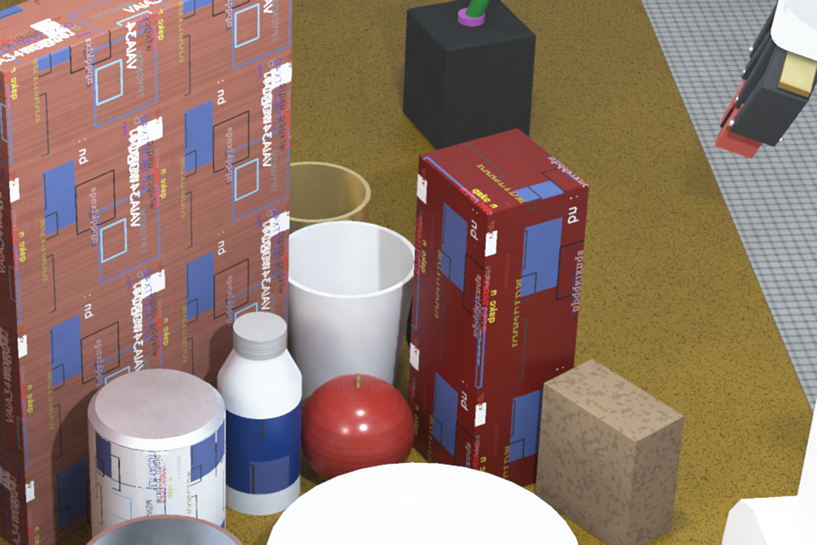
### Give me the depth of the cup at pixel (347, 322). In centimeters, please. Round it. Don't use digits.
one hundred fifty-six centimetres

### From this vantage point, how far off is the bottle at pixel (261, 417), in centimeters? Round it. Don't use digits.
one hundred forty-nine centimetres

### Is the spot at pixel (706, 142) further back in the scene than the spot at pixel (203, 404)?
yes

### Give the depth of the box at pixel (492, 300) relative to the camera. In centimeters, please. Round it. Don't use digits.
one hundred forty-seven centimetres

### Work out how much farther the spot at pixel (350, 369) lies from the camera than the spot at pixel (52, 80) does. In centimeters, please. Round it. Don't use digits.
twenty-three centimetres

### What's the depth to the spot at pixel (611, 220), in centimeters? Round it. Don't use digits.
one hundred eighty-two centimetres

### What distance separates the cup at pixel (347, 322) from the spot at pixel (350, 369), in centimeters? Round it. Don't use digits.
four centimetres

### For this image, determine the depth of the spot at pixel (352, 159). In centimeters, please. Round it. Don't use digits.
one hundred eighty-eight centimetres

